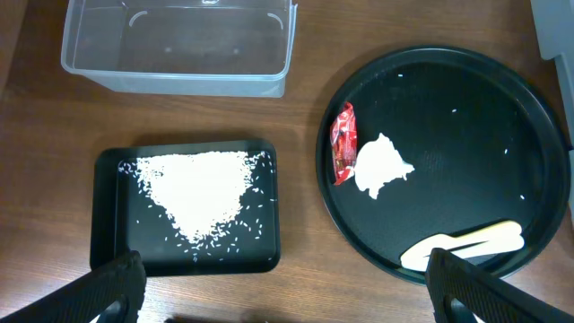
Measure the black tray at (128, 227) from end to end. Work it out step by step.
Actual size ≈ 26.7 cm
Edge pixels: (92, 213), (277, 205)
Size in pixels = sqrt((277 - 92)^2 + (213 - 205)^2) = 185 px
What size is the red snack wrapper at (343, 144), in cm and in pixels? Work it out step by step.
Actual size ≈ 10.1 cm
Edge pixels: (343, 110), (343, 181)
Size in pixels = 181 - 110 = 71 px
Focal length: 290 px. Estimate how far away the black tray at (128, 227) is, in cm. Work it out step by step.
Distance = focal length * actual size / size in pixels = 290 * 26.7 / 185 = 41.9 cm
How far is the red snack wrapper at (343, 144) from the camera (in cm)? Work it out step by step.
Distance = focal length * actual size / size in pixels = 290 * 10.1 / 71 = 41.3 cm
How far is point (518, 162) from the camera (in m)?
0.437
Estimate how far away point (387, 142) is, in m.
0.415
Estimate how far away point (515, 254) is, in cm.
41.0
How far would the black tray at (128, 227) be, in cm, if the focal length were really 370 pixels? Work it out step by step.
Distance = focal length * actual size / size in pixels = 370 * 26.7 / 185 = 53.4 cm
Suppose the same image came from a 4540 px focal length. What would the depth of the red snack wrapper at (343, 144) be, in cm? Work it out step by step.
Distance = focal length * actual size / size in pixels = 4540 * 10.1 / 71 = 645.8 cm
